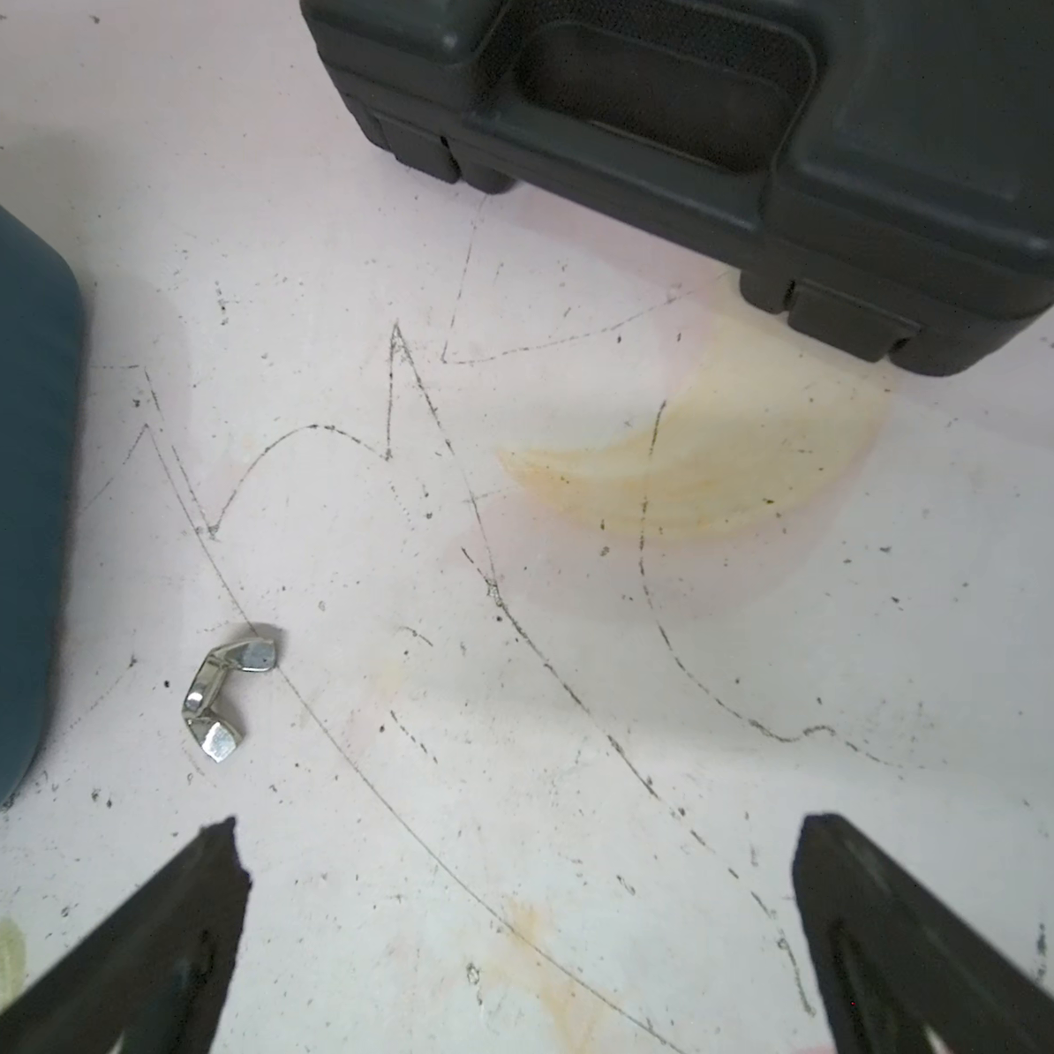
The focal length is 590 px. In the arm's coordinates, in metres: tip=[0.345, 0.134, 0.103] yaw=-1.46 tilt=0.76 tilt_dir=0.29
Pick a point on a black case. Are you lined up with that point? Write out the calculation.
Black case: at (899, 151)
Going straight down, the gripper lands at: (569, 781)
Error right in the image ≈ 0.083 m
Error up in the image ≈ 0.133 m
Image right, in the arm's axes = (cos(yaw), sin(yaw)) = (cos(-1.46), sin(-1.46)) = (0.111, -0.994)
Image up, in the arm's axes = (-sin(yaw), cos(yaw)) = (0.994, 0.111)
Move = error right · image right + error up · image up = 0.083 · (0.111, -0.994) + 0.133 · (0.994, 0.111) = (0.141, -0.068) m
Target = tip + move = (0.345, 0.134) + (0.141, -0.068) = (0.486, 0.066) m
Length of the move = √(0.141² + (-0.068)²) = 0.157 m
Lined up (within 0.02 m)? 0.157 ≥ 0.02, so no
